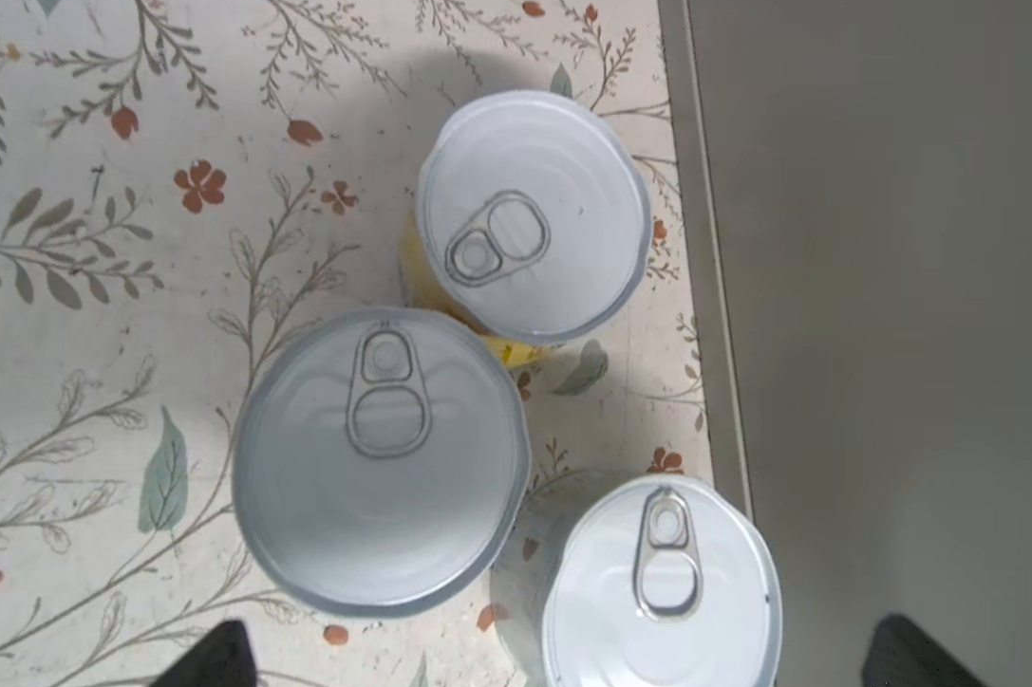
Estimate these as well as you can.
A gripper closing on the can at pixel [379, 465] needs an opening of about 7.5 cm.
